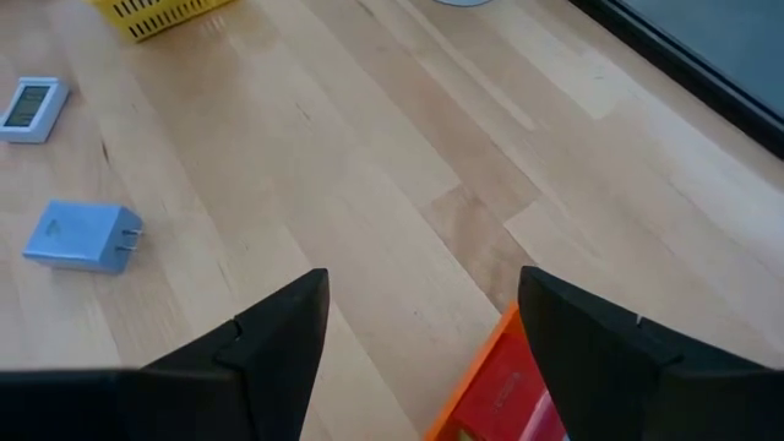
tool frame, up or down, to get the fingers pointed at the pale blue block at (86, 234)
down
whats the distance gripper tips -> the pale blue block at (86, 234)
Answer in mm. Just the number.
281
